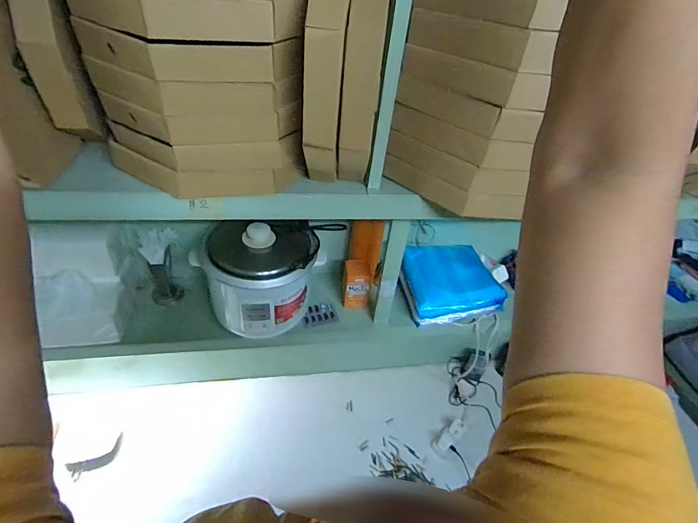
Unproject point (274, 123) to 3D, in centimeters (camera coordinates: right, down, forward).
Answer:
(-9.5, -17.5, 48.2)

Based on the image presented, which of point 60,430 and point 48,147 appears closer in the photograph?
point 48,147

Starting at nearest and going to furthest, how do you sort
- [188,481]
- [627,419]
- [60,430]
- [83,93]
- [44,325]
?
[627,419]
[83,93]
[44,325]
[60,430]
[188,481]

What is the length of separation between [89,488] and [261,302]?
82.5 cm

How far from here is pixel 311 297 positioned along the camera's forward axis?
0.966m

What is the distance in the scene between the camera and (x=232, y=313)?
86.0 centimetres

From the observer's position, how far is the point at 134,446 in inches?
45.03

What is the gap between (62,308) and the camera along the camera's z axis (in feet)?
2.644

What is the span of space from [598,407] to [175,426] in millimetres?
1296

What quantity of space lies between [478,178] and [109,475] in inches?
50.27

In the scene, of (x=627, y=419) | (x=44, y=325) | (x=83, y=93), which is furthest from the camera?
(x=44, y=325)

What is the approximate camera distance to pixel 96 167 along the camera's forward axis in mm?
588

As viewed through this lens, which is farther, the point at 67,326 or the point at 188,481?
the point at 188,481

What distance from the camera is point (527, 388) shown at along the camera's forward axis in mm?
203

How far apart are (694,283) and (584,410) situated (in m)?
1.306

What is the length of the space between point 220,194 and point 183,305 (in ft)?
1.710

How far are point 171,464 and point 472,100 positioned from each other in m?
1.293

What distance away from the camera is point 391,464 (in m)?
1.160

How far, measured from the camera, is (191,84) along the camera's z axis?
0.436 meters

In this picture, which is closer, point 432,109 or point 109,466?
point 432,109

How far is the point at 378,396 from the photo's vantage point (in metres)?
1.319

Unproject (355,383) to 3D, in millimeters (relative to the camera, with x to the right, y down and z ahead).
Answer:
(22, 428, 1334)

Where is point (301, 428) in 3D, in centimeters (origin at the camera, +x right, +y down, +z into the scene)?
(-15.7, 55.6, 126.7)
